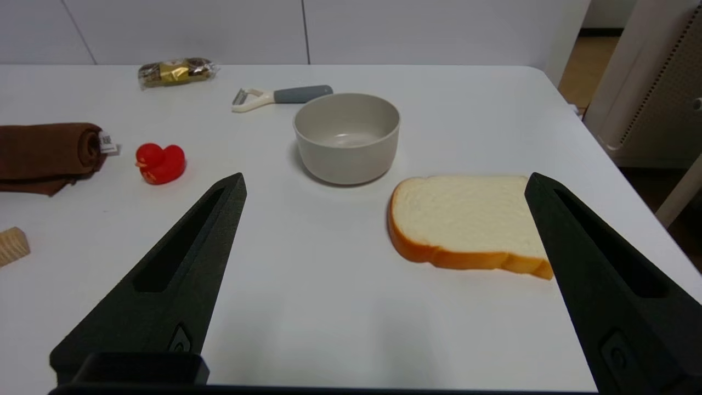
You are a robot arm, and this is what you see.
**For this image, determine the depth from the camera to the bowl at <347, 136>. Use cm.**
Close to 44.1 cm.

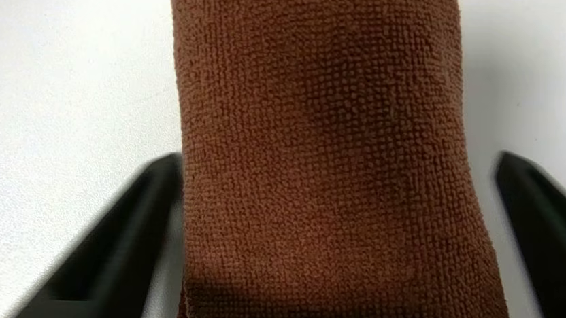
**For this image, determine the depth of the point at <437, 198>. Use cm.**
Close to 9.3 cm.

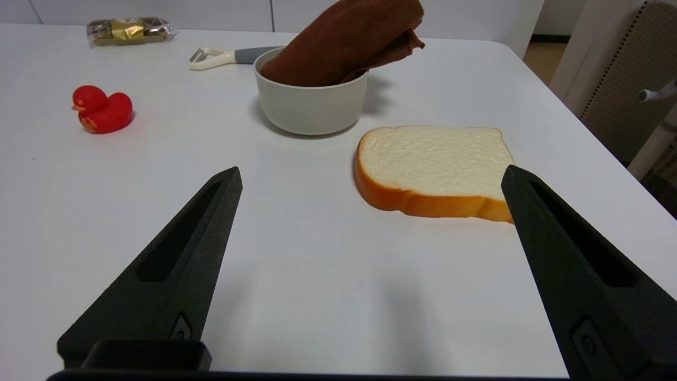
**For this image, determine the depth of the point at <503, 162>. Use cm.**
Close to 28.3 cm.

